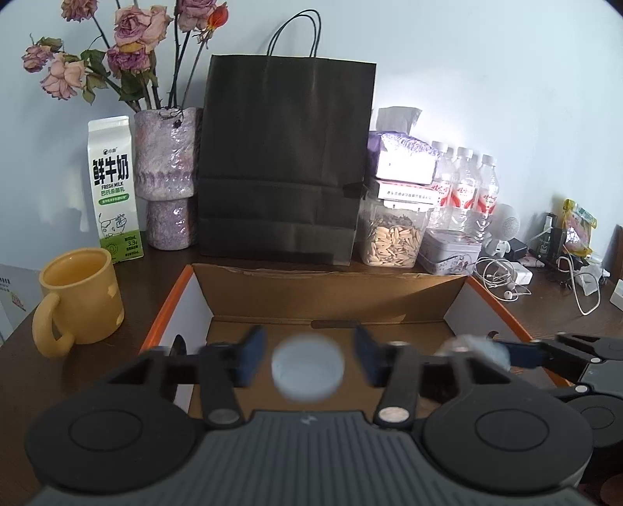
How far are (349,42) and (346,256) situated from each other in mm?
401

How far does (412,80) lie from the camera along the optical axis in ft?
1.502

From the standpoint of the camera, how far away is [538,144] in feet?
1.667

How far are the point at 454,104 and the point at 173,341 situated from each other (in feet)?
2.029

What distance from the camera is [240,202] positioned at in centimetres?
44.2

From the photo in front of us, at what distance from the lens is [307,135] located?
16.02 inches

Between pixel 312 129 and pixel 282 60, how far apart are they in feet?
0.403

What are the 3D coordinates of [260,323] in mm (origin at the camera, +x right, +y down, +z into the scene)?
(-56, 73, 322)

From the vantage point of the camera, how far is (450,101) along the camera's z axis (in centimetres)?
47.5

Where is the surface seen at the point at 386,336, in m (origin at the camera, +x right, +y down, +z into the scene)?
(0.089, 0.089, 0.323)

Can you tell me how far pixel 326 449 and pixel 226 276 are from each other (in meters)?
0.264

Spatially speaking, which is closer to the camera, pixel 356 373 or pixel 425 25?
pixel 356 373

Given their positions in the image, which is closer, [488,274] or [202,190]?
[202,190]

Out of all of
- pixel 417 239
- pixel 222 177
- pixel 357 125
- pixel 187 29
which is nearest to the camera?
pixel 187 29

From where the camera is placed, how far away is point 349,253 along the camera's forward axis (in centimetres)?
47.6

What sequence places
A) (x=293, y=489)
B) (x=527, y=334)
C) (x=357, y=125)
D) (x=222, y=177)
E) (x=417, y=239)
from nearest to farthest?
(x=293, y=489) < (x=527, y=334) < (x=357, y=125) < (x=222, y=177) < (x=417, y=239)

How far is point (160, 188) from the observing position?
40.7cm

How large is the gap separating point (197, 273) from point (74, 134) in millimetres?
540

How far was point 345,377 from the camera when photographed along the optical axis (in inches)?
10.32

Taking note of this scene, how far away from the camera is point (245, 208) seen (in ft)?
1.465

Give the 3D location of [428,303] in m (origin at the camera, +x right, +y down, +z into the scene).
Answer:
(0.147, 0.054, 0.337)

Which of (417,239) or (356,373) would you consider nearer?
(356,373)

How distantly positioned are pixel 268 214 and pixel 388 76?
34.6 cm
